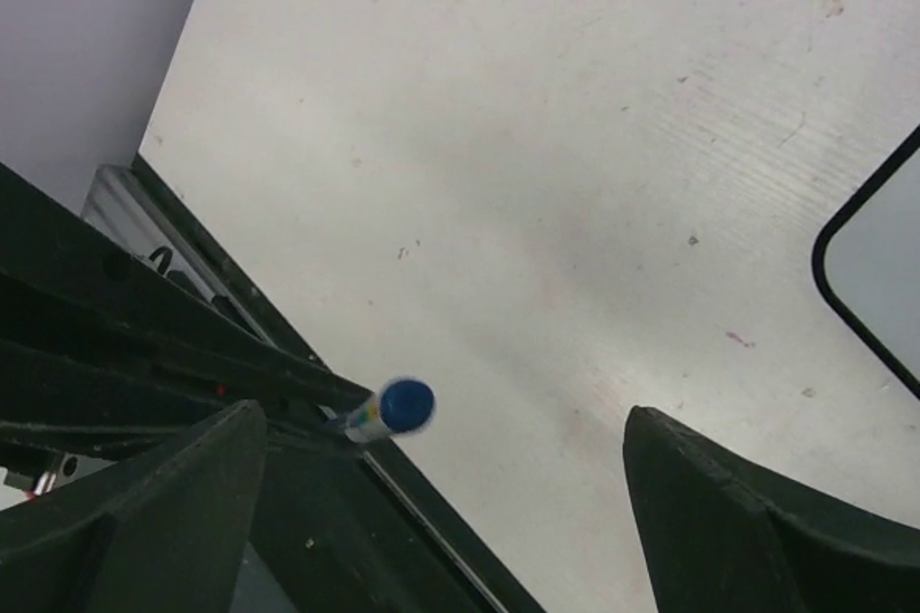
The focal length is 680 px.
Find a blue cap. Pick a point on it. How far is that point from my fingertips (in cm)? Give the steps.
Where the fingertips would meet: pixel (443, 416), depth ≈ 14.9 cm
Blue cap: pixel (405, 397), depth ≈ 12.4 cm
Forward = object depth - fingertip depth = 12.4 - 14.9 = -2.5 cm
Right of the fingertips ≈ -0.7 cm
Down from the fingertips ≈ -0.7 cm
Distance = sqrt(forward^2 + right^2 + down^2) = sqrt((-2.5)^2 + (-0.7)^2 + (-0.7)^2) = 2.7 cm
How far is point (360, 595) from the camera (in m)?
0.48
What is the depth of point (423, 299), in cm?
45.9
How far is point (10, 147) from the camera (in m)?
0.65
